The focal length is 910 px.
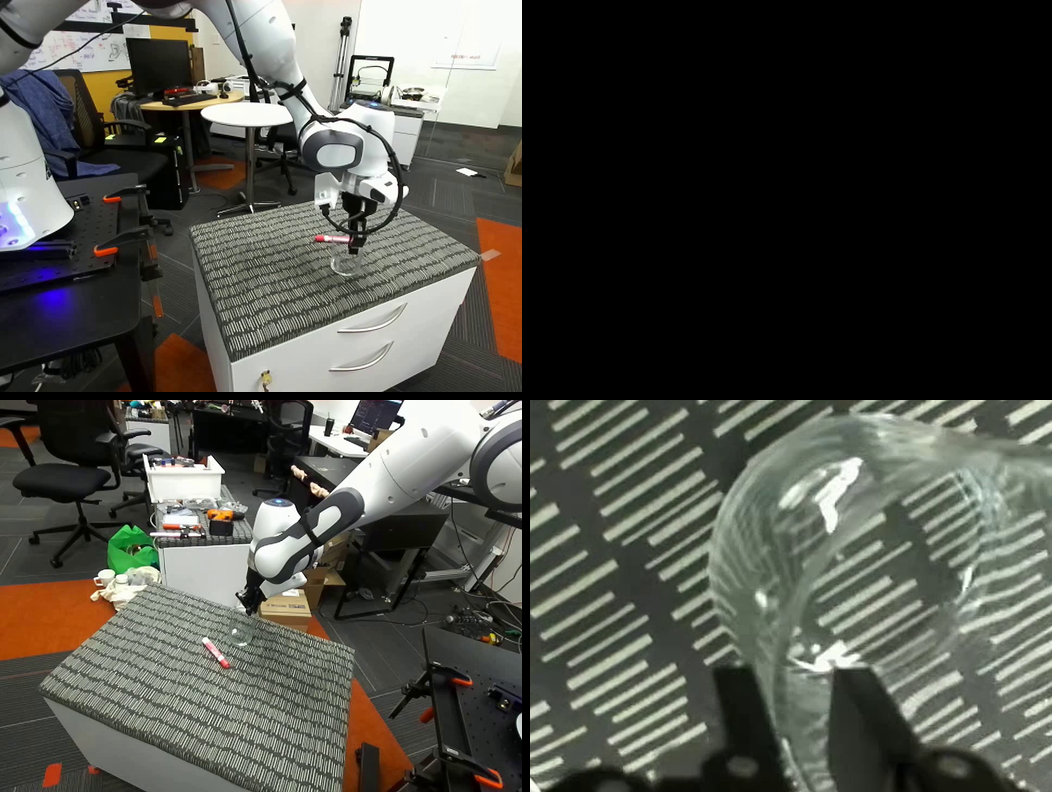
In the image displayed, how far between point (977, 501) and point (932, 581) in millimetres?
24

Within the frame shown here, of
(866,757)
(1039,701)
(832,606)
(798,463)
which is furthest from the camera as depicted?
(1039,701)

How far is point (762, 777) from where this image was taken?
127 mm

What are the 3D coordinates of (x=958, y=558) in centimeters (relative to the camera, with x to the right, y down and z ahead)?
(4.3, -1.0, 25.4)

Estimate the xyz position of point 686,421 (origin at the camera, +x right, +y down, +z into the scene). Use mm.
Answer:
(-26, -44, 229)

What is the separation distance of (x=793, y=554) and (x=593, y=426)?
0.059 meters

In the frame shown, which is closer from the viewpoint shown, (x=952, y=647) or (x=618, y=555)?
(x=618, y=555)

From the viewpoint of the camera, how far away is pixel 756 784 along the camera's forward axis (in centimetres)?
12.4

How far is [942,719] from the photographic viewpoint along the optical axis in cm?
27.0

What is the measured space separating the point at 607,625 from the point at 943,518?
93 mm

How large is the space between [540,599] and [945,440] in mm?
111

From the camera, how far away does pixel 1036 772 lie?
287 mm

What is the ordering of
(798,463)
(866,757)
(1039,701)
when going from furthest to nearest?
1. (1039,701)
2. (798,463)
3. (866,757)

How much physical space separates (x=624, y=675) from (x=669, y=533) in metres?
0.042

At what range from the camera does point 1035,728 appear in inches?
11.00

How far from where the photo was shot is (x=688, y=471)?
9.20 inches

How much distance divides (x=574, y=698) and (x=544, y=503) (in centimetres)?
5.7

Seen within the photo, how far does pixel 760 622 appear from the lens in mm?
229

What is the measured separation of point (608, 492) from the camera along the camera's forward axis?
0.229 meters

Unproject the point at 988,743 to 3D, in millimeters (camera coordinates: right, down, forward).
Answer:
(56, 43, 278)

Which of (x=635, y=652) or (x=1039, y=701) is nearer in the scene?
(x=635, y=652)

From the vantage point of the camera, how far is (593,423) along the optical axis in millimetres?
222

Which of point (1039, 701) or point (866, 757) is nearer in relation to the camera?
point (866, 757)
